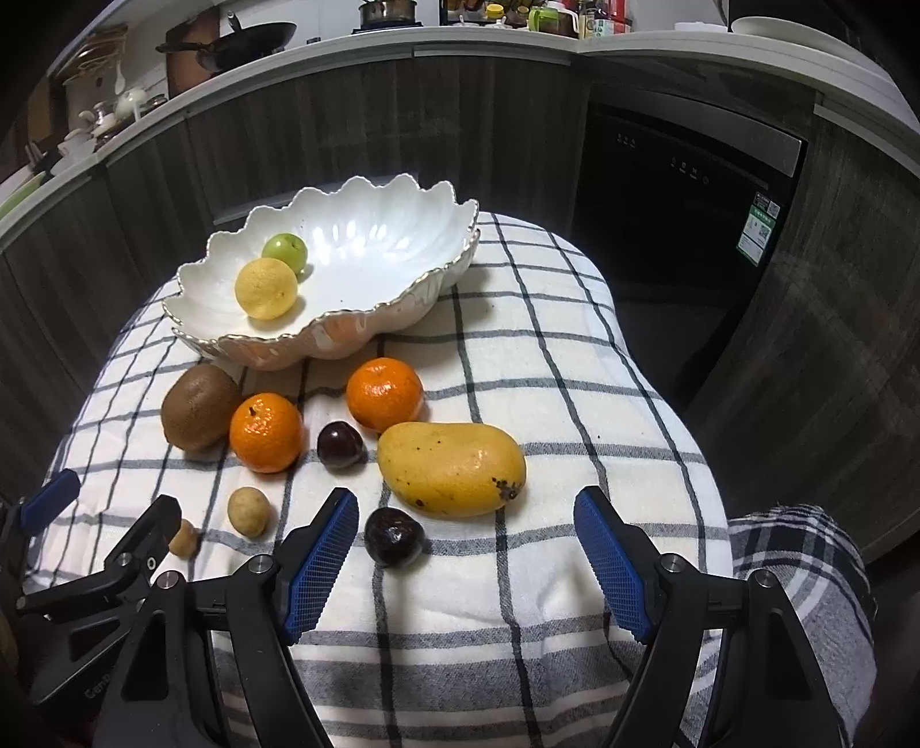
A puck slides from the green apple horizontally toward the left border of the image. Will it go over the image's central vertical line?
no
If every pixel's x were replaced by width minus x, which side would the green apple land on, left or right?
right
Leave the rightmost of the two items and take the other. Which one gets taken, the dimpled lemon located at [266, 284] or the smooth yellow mango?
the dimpled lemon
In standard image coordinates, where y grows downward, which of the smooth yellow mango or the green apple has the larger y value?
the smooth yellow mango
Is it accurate to tell a viewer of this photo that the dimpled lemon sits on the right side of the smooth yellow mango?
no
Would the green apple lead if the green apple and the smooth yellow mango got reeled in toward the camera together?
no
